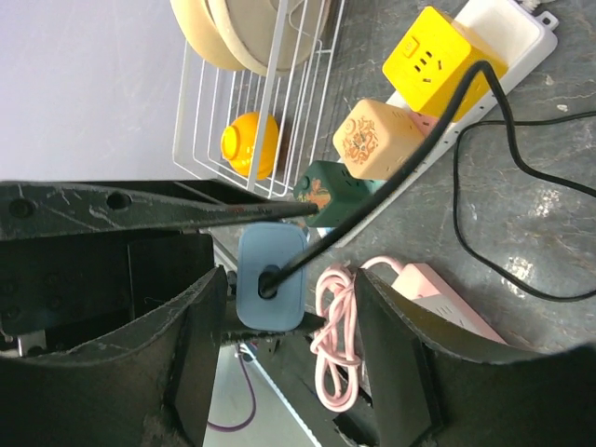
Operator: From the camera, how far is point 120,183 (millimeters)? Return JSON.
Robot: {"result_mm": 163}
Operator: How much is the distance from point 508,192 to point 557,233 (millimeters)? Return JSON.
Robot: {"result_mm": 50}
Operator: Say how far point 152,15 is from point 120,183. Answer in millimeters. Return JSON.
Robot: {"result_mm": 662}
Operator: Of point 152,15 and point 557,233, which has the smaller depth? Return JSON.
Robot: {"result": "point 557,233"}
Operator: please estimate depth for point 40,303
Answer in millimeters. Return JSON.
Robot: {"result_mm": 149}
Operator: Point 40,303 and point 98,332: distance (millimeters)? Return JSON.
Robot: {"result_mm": 31}
